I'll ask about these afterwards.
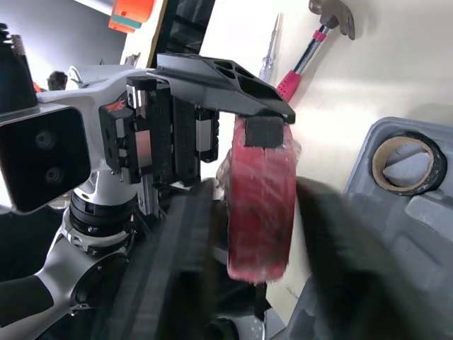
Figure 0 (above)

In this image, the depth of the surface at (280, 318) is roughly 10.6 inches.
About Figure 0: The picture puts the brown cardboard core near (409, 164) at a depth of 6.9 inches.
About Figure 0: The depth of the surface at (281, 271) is 3.4 inches.
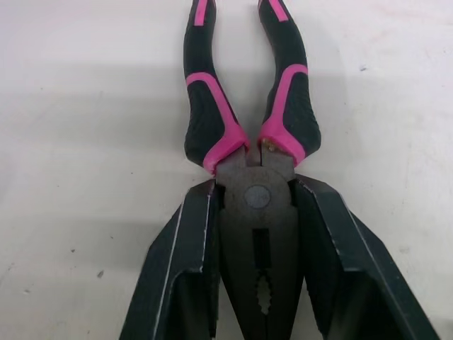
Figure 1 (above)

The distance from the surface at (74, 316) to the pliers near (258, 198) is 2.8 inches.
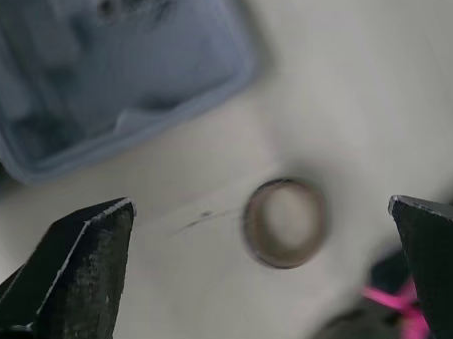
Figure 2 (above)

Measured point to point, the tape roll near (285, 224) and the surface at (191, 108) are 2.9 inches apart.
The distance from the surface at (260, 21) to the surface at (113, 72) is 3.0 inches.
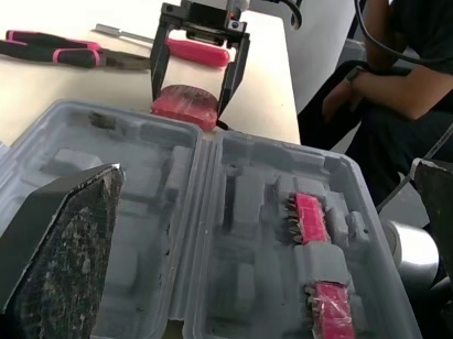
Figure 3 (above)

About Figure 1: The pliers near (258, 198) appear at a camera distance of 3.3 inches.
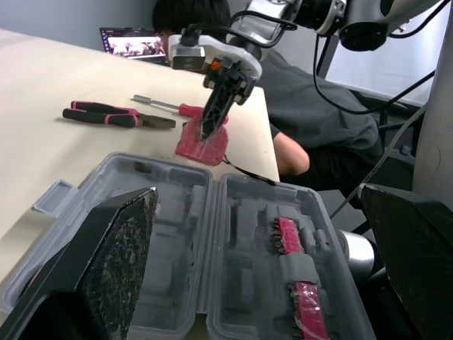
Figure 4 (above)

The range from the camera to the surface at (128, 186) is 11.7 inches.
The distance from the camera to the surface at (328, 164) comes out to 33.7 inches.
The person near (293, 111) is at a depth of 33.4 inches.
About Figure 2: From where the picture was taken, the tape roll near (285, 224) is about 7.7 inches away.
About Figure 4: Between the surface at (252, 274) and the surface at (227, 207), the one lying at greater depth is the surface at (227, 207).
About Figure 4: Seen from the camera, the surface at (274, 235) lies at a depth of 11.0 inches.
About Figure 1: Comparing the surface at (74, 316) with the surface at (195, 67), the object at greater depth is the surface at (195, 67).
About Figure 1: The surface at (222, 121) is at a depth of 3.8 inches.
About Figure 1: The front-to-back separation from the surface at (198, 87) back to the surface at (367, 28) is 1.6 inches.
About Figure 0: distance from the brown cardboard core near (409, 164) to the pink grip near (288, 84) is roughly 6.3 inches
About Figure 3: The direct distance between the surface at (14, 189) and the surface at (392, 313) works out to 8.6 inches.
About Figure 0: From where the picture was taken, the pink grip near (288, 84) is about 11.8 inches away.
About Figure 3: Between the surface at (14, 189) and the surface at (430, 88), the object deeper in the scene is the surface at (430, 88).
